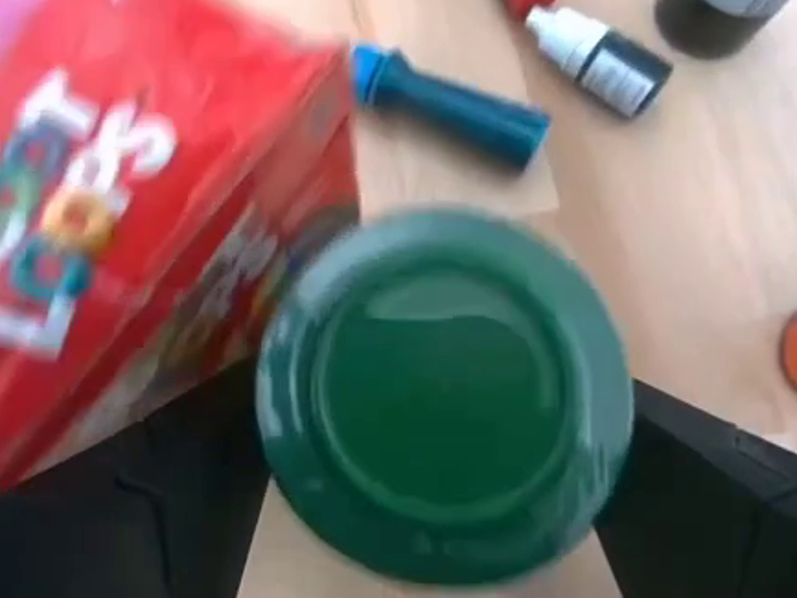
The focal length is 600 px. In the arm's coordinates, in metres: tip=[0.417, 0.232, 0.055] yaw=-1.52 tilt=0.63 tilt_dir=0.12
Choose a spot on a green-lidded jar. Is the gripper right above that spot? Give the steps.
Green-lidded jar: pixel (446, 387)
Spot straight below the gripper: (432, 371)
Gap right in the picture ≈ 0.000 m
Gap up in the picture ≈ -0.006 m
Picture right, in the arm's axes = (cos(yaw), sin(yaw)) = (cos(-1.52), sin(-1.52)) = (0.051, -0.999)
Picture up, in the arm's axes = (-sin(yaw), cos(yaw)) = (0.999, 0.051)
Move = gap right * picture right + gap up * picture up = 0.000 * (0.051, -0.999) + (-0.006) * (0.999, 0.051) = (-0.006, 0.000) m
Target = tip + move = (0.417, 0.232) + (-0.006, 0.000) = (0.411, 0.232) m
Length of the move = sqrt((-0.006)^2 + 0.000^2) = 0.006 m
Lined up (within 0.02 m)? 0.006 < 0.02, so yes
